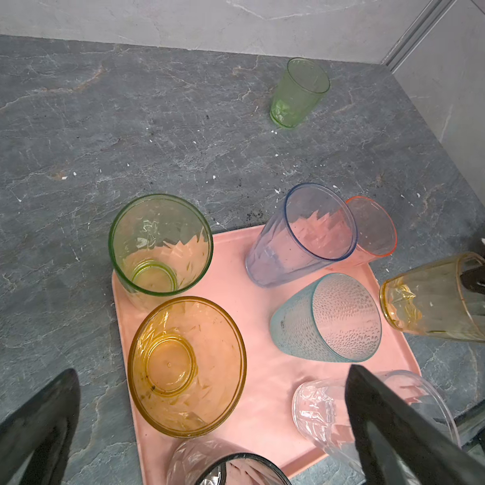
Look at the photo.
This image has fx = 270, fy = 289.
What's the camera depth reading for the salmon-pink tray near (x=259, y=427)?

Around 30.9 cm

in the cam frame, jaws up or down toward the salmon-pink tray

Down

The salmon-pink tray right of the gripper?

Yes

